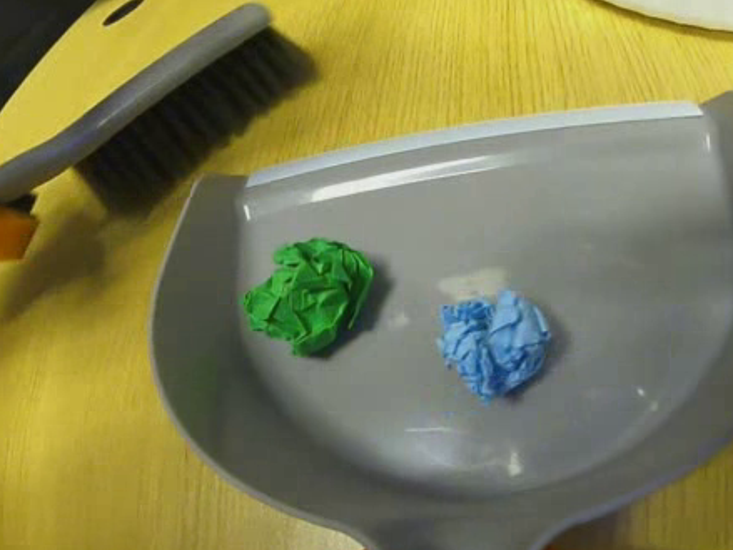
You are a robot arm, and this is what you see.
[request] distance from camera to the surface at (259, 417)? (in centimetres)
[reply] 16.7 cm
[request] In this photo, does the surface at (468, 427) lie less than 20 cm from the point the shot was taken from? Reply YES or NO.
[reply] YES
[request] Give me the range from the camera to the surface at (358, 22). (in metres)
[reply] 0.286 m
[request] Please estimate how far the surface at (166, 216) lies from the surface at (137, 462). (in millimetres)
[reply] 132 mm
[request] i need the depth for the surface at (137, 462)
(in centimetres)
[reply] 18.9 cm
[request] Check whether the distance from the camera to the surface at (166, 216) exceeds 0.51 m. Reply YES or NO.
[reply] NO
